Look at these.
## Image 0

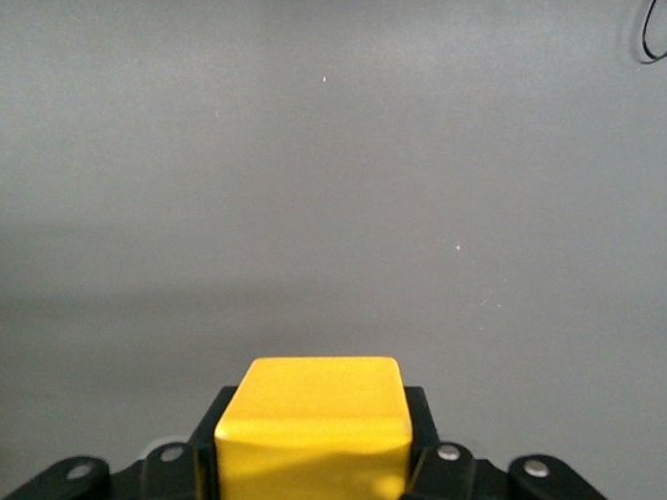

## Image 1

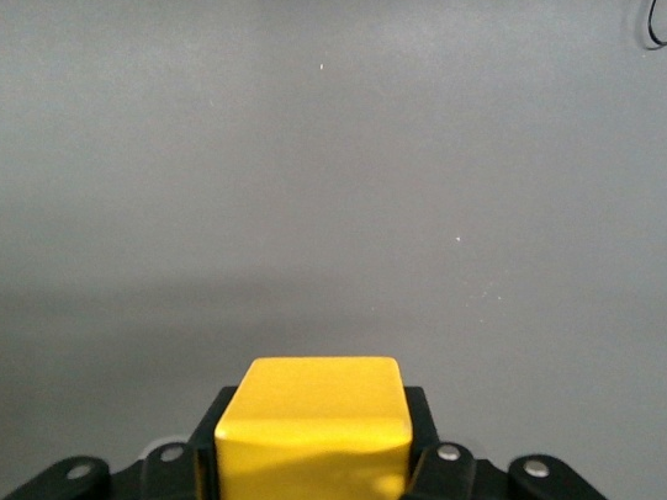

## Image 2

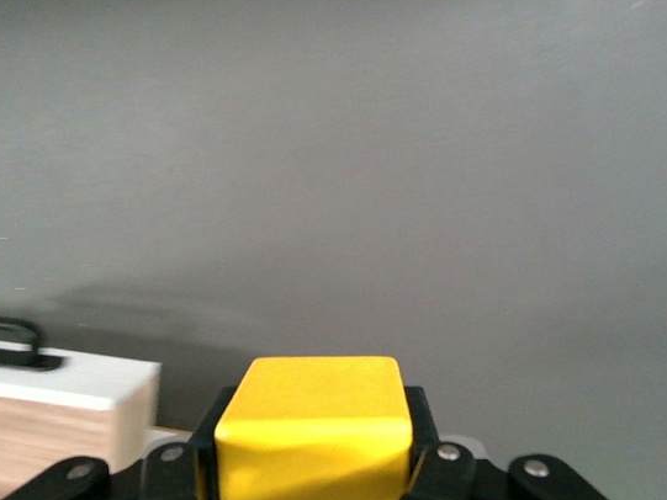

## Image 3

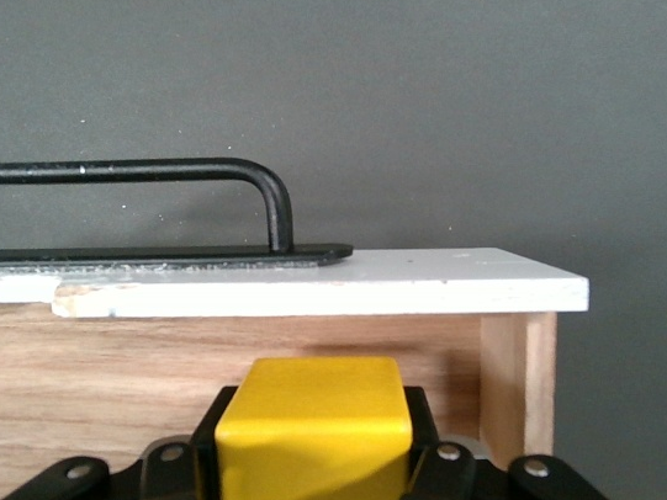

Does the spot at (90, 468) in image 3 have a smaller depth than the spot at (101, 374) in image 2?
yes

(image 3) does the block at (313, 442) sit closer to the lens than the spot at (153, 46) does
yes

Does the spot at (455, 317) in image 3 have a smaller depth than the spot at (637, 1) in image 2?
yes

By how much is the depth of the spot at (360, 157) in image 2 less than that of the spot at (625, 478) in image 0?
98 mm

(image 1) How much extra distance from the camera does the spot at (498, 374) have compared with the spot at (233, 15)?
around 84 mm

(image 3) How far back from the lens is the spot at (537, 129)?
around 297 mm

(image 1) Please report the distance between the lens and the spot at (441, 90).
around 488 mm

